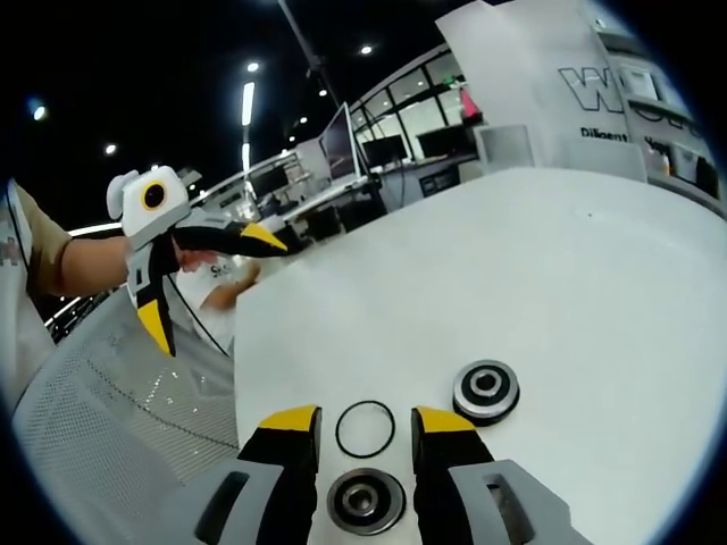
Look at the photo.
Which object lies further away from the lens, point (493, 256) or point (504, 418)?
point (493, 256)
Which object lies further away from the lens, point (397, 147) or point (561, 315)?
point (397, 147)
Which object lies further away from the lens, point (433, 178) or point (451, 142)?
point (451, 142)
